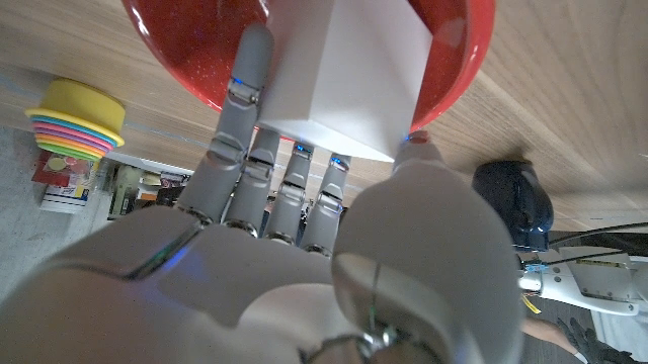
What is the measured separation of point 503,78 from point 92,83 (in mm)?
412

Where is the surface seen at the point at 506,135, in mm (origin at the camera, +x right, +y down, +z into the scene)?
(204, -52, 244)

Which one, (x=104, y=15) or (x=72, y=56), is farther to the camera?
(x=72, y=56)

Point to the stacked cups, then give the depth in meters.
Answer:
(75, 127), 0.251 meters

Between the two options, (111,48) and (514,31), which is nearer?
(514,31)

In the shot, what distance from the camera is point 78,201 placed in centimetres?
82.2

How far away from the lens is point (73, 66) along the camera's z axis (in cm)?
23.2

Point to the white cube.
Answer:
(344, 70)

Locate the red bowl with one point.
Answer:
[182,51]

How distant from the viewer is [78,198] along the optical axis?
0.82 metres

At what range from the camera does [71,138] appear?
252mm

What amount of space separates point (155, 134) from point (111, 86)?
0.470 feet

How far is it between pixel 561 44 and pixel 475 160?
187 mm

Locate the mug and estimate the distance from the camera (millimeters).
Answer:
(516, 197), 267 millimeters

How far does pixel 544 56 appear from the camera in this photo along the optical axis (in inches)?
5.84

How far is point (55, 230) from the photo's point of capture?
0.92 m

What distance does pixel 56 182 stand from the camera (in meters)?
0.72

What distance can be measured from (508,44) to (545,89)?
6.5cm

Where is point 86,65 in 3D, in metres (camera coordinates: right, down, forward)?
(-0.236, -0.115, 0.227)

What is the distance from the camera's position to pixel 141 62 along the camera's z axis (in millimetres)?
211

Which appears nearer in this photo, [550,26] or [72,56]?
[550,26]
